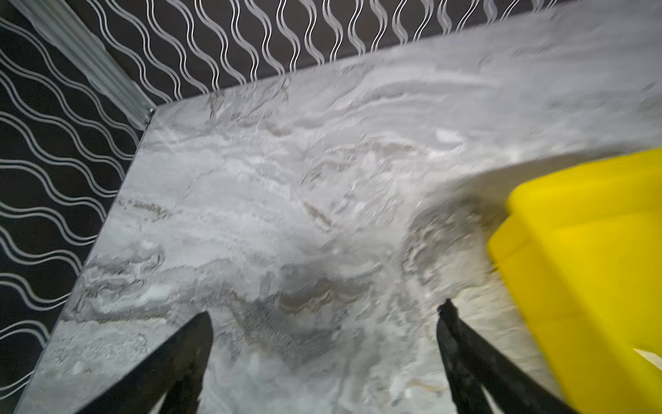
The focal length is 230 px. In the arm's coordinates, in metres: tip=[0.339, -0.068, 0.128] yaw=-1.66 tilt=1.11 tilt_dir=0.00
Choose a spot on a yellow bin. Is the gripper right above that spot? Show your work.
Yellow bin: pixel (584, 305)
Going straight down, the gripper lands at: (353, 356)
Gap right in the picture ≈ 0.126 m
Gap up in the picture ≈ 0.013 m
Picture right, in the arm's axes = (cos(yaw), sin(yaw)) = (cos(-1.66), sin(-1.66)) = (-0.089, -0.996)
Picture up, in the arm's axes = (-sin(yaw), cos(yaw)) = (0.996, -0.089)
Move = gap right × picture right + gap up × picture up = 0.126 × (-0.089, -0.996) + 0.013 × (0.996, -0.089) = (0.002, -0.127) m
Goal = tip + move = (0.339, -0.068) + (0.002, -0.127) = (0.341, -0.195) m
Distance to move = √(0.002² + (-0.127)²) = 0.127 m
Lined up (within 0.02 m)? 0.127 ≥ 0.02, so no
